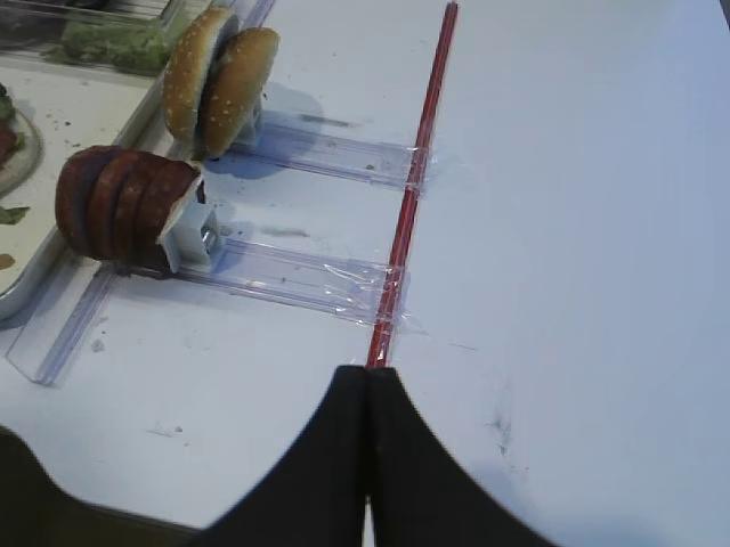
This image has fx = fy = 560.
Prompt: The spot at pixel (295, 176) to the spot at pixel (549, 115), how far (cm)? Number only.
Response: 20.4

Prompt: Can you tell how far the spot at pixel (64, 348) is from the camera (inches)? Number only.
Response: 11.5

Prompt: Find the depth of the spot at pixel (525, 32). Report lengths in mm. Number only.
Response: 492

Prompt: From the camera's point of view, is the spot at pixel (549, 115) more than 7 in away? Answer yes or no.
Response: yes

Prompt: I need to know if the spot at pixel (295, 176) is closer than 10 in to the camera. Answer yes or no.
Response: no

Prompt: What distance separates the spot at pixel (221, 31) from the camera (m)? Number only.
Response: 0.330

